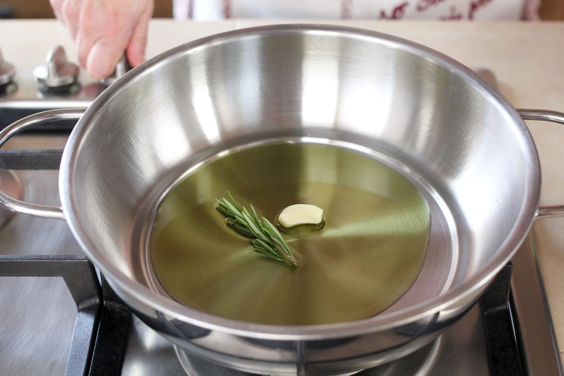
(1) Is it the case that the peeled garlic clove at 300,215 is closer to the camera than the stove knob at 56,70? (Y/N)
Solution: Y
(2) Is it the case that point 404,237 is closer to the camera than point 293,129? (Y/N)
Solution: Y
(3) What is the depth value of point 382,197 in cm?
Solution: ~48.1 centimetres
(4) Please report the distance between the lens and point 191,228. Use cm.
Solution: ~46.1 centimetres
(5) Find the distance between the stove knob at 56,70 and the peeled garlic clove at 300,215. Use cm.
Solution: ~22.1 centimetres
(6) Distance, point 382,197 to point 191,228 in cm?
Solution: ~12.1 centimetres
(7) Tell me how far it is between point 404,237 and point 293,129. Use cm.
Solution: ~12.2 centimetres
